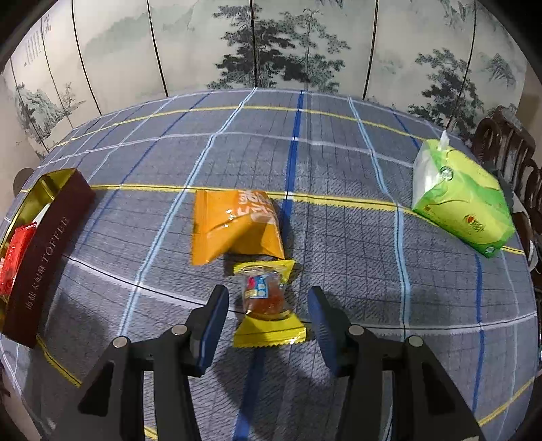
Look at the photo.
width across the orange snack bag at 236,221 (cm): 5.8
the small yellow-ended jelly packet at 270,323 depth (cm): 10.5
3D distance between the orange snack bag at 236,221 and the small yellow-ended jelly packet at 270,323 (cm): 6.6
